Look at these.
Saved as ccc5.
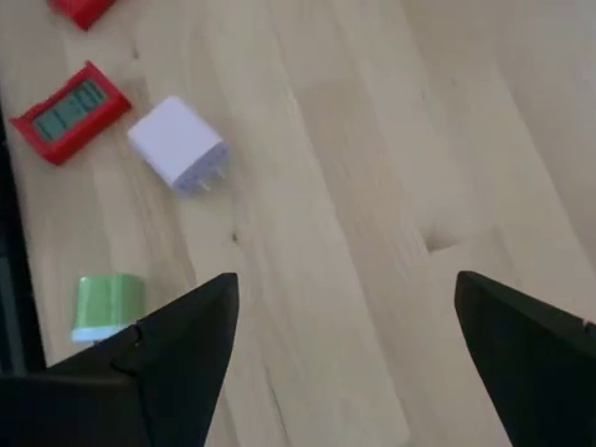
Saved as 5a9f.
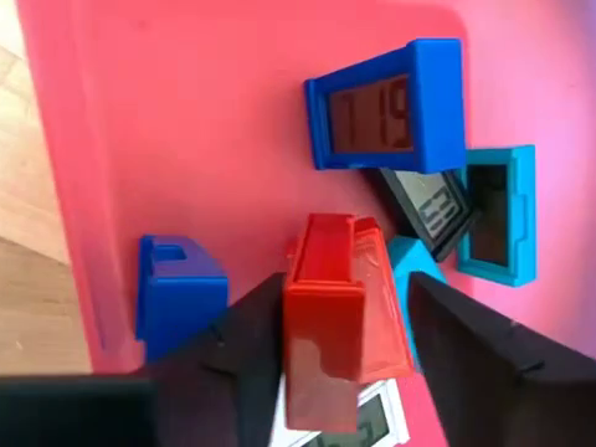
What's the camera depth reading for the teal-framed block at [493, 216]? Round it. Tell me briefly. Somewhere near 18 centimeters.
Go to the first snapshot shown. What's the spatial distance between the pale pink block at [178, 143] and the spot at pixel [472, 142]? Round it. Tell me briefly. Looks like 19 centimeters.
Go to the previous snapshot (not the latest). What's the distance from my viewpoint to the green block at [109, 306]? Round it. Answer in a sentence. I'd say 22 centimeters.
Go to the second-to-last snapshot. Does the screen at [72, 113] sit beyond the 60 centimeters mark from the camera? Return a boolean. false
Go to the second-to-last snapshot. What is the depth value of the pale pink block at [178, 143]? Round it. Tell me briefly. About 24 centimeters.
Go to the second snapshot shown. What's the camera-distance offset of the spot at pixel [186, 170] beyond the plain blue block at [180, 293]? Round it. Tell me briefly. Roughly 6 centimeters.
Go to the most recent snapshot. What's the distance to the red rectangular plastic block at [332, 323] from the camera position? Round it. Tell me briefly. About 9 centimeters from the camera.
